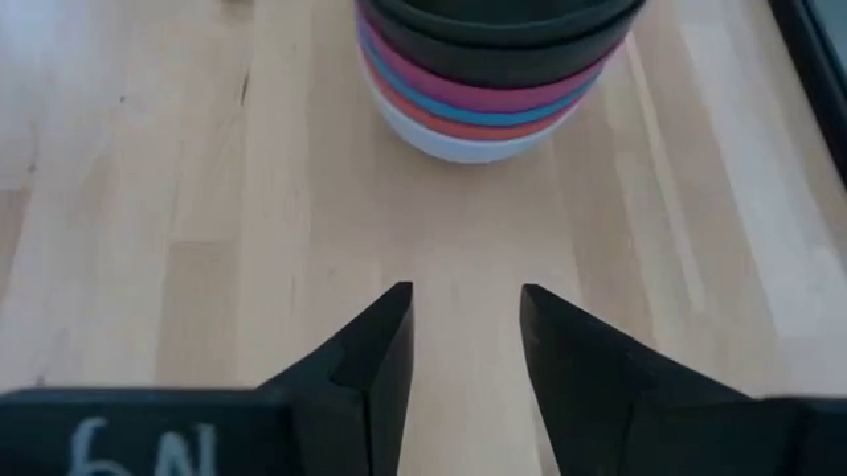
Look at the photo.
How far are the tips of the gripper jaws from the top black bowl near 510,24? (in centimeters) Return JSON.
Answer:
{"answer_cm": 13}
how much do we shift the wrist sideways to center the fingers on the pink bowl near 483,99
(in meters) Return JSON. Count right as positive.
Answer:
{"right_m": 0.02}
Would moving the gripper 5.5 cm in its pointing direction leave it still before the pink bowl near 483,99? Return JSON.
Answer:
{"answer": true}
